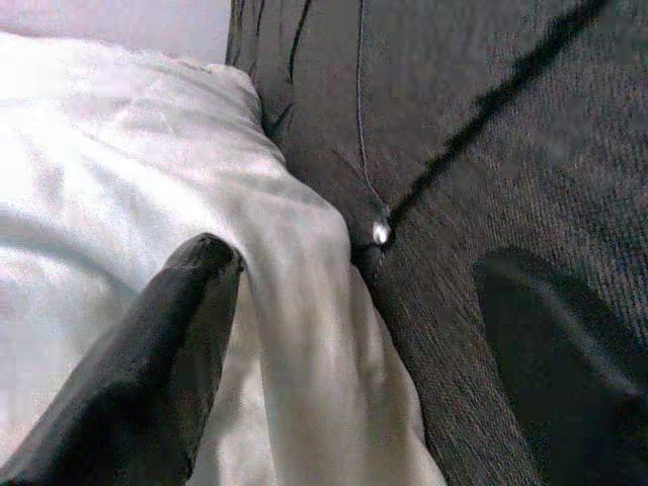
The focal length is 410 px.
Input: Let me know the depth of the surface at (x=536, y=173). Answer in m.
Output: Approx. 0.108 m
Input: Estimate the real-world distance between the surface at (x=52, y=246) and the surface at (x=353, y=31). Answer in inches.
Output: Approx. 7.3 in
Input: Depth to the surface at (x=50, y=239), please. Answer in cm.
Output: Approx. 10.7 cm
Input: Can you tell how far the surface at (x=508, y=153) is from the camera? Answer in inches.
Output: Approx. 4.6 in
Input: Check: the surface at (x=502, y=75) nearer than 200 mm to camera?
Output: Yes
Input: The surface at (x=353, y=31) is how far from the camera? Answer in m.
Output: Approx. 0.225 m
